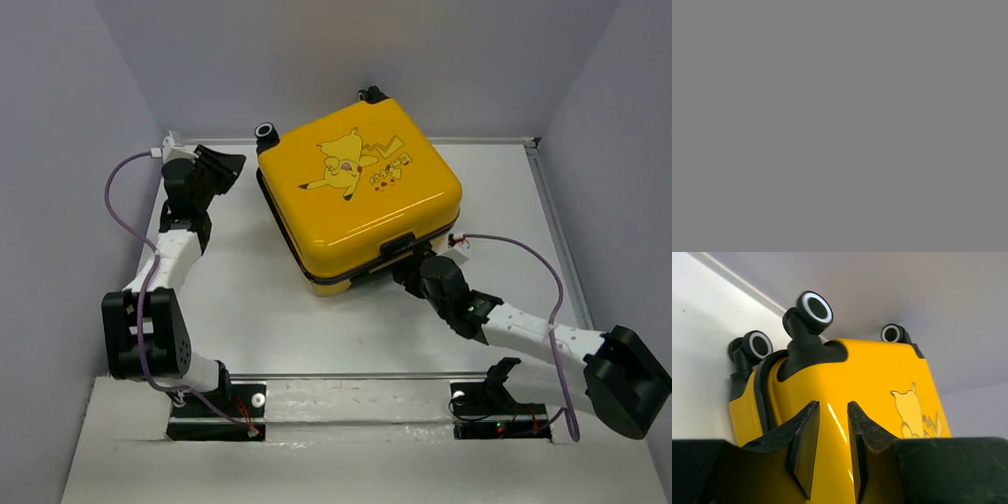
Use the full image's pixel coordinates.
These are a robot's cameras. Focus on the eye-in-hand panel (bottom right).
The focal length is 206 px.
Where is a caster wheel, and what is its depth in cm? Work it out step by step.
Location: (815, 309)
Endpoints: (799, 295), (828, 325)
Size in the image = √((828 − 799)² + (325 − 295)²) = 42 px
Physical size ≈ 5.1 cm
Distance from the camera = focal length × physical size ÷ size in the image = 206 × 5.1 ÷ 42 = 25.0 cm
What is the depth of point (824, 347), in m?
0.25
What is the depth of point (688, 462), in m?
0.03
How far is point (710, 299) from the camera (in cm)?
34.3
